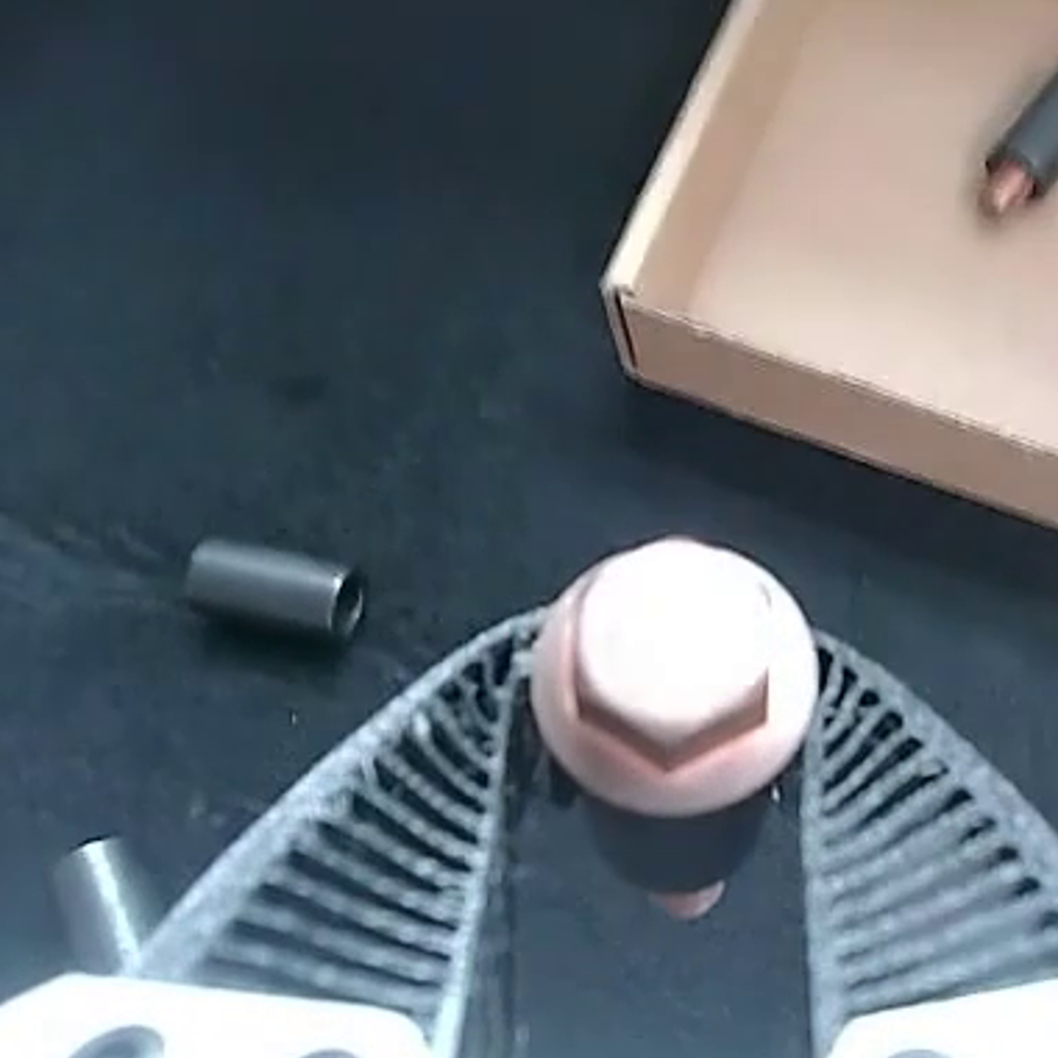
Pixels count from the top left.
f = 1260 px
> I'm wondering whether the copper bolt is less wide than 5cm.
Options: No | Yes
Yes
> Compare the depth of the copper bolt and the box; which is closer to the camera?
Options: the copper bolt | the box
the copper bolt
